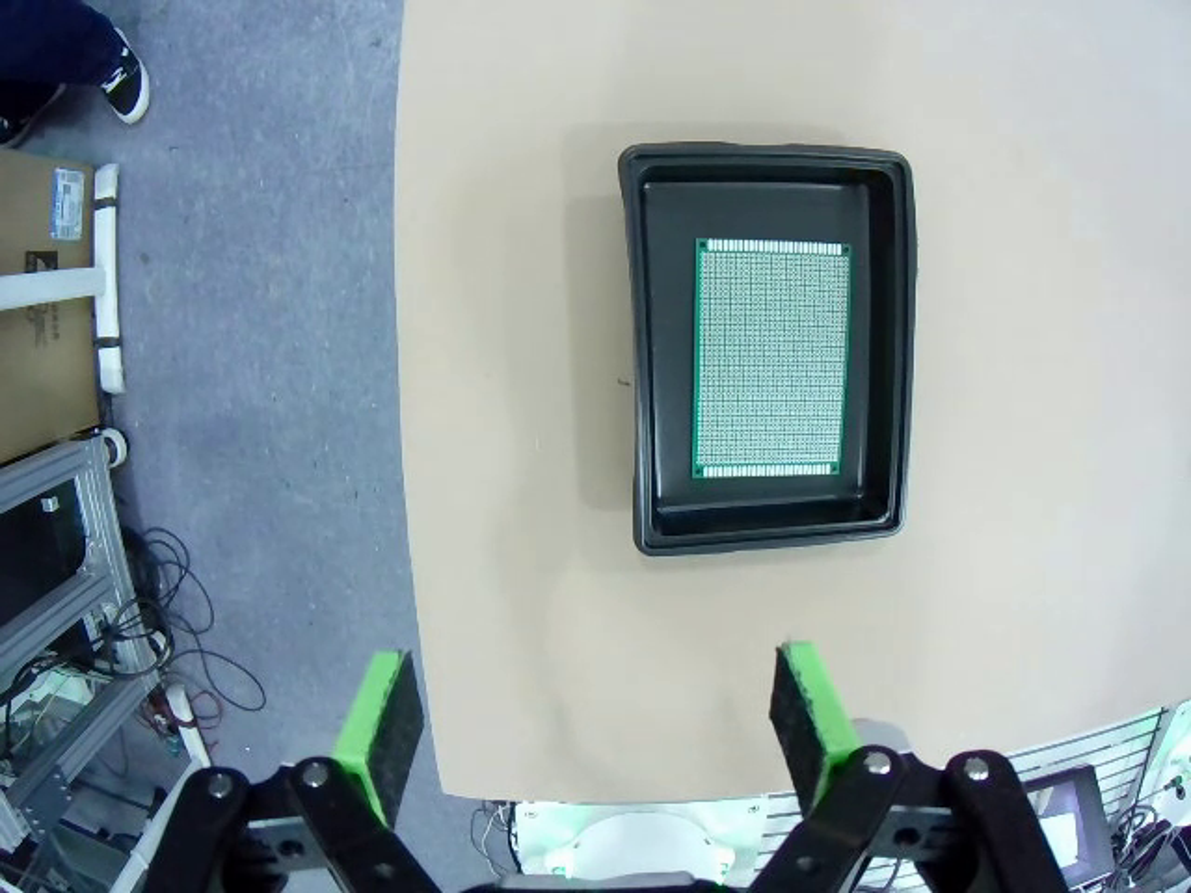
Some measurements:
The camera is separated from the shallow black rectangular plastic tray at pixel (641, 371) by 29 cm.
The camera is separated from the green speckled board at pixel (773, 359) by 32 cm.
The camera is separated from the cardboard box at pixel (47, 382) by 102 cm.
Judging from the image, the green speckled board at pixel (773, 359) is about 12 cm long.
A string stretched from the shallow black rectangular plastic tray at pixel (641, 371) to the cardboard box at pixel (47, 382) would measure 134 cm.
